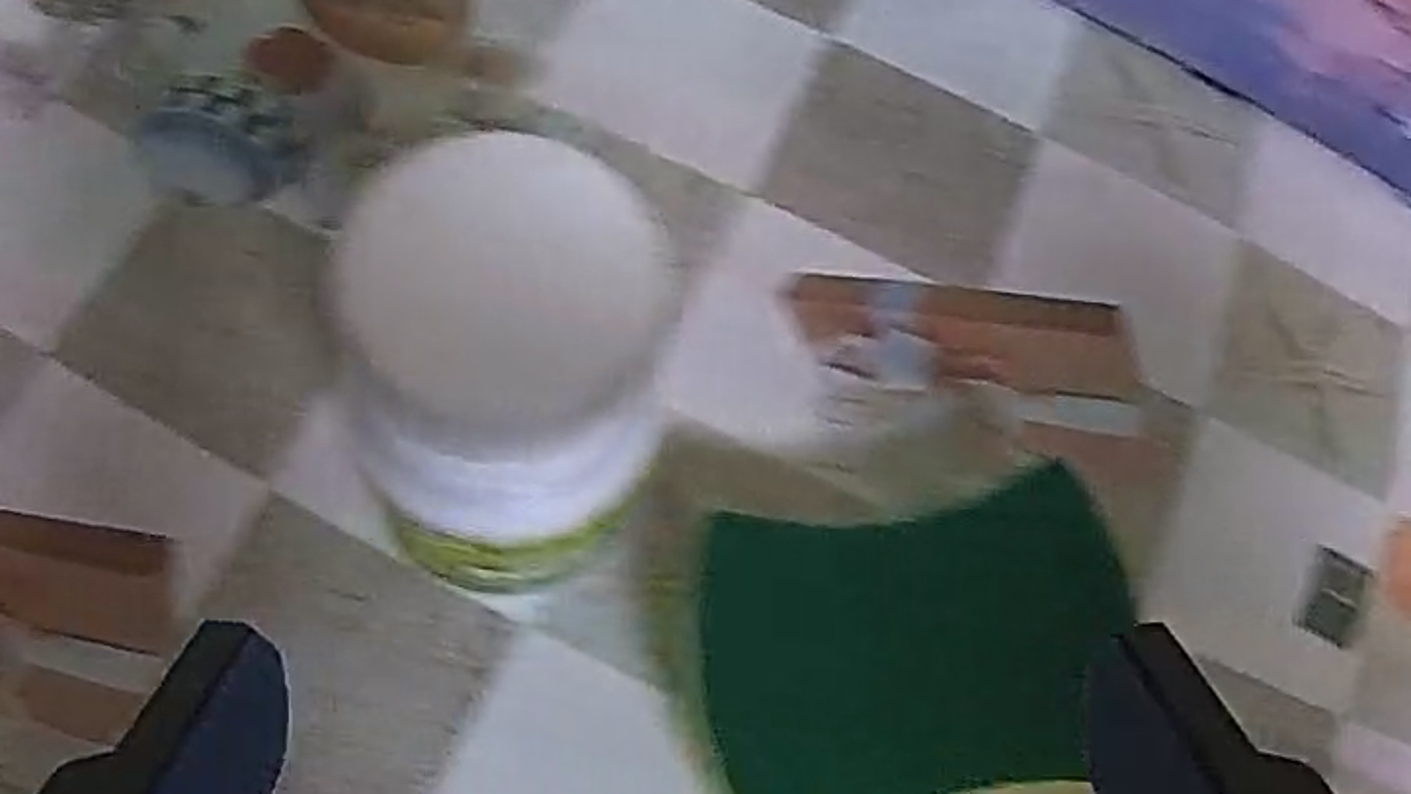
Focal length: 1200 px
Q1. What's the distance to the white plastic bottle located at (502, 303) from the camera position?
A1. 6.9 inches

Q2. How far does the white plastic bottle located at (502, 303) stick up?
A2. 4.0 inches

